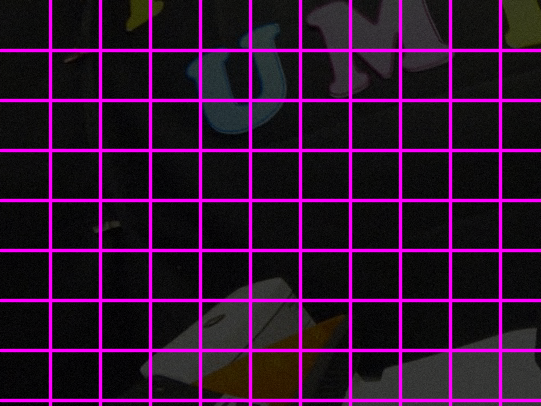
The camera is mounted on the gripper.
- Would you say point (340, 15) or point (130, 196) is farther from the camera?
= point (130, 196)
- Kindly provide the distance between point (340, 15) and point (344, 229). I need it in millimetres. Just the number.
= 690
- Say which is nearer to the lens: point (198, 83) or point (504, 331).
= point (504, 331)
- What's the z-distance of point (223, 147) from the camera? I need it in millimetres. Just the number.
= 1095
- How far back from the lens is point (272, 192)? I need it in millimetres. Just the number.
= 1040
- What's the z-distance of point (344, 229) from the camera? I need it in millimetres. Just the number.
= 984
